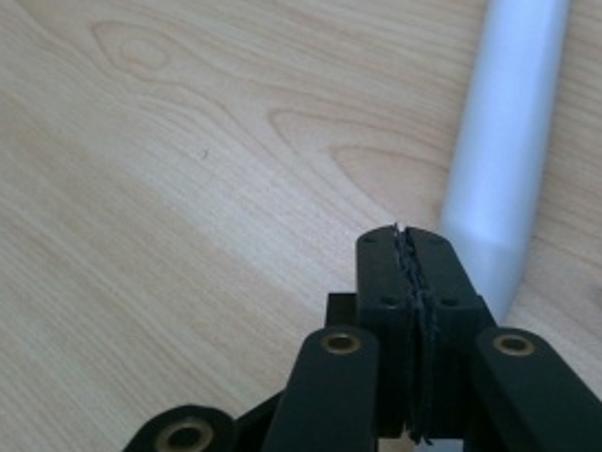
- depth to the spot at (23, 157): 0.194 meters.
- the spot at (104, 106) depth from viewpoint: 0.194 meters.
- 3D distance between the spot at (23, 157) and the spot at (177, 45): 0.072 meters.
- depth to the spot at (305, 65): 0.178 meters.
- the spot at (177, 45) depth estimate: 0.198 meters.
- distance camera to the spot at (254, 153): 0.167 meters.
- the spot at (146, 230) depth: 0.166 meters.
